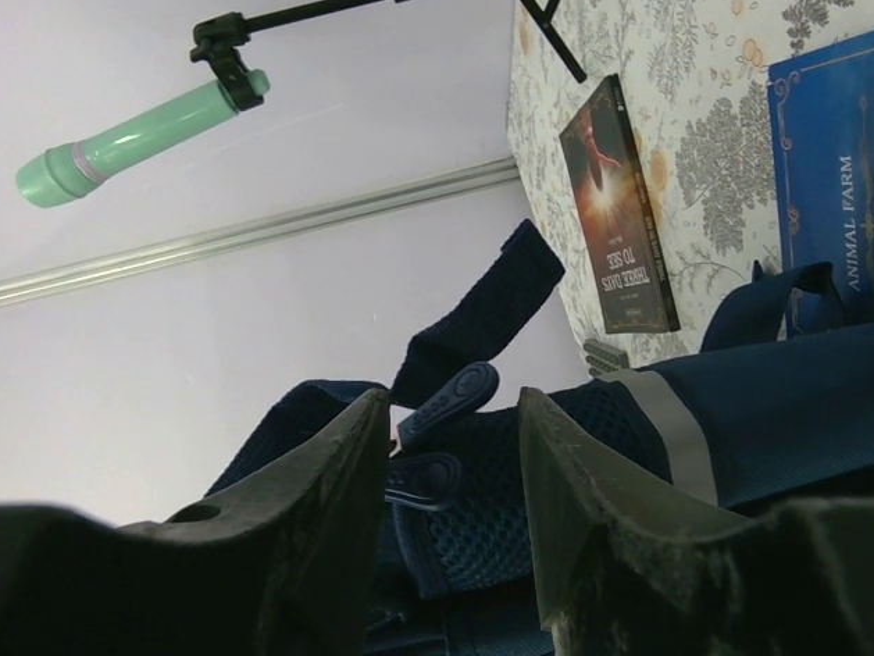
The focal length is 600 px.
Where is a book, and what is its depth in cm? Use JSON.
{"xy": [621, 235], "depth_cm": 52.5}
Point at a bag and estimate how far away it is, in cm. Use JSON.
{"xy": [851, 409], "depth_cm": 15.8}
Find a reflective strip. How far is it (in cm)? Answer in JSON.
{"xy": [666, 412], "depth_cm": 15.3}
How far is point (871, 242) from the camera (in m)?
0.242
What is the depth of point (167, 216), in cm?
91.5
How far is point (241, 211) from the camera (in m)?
0.958
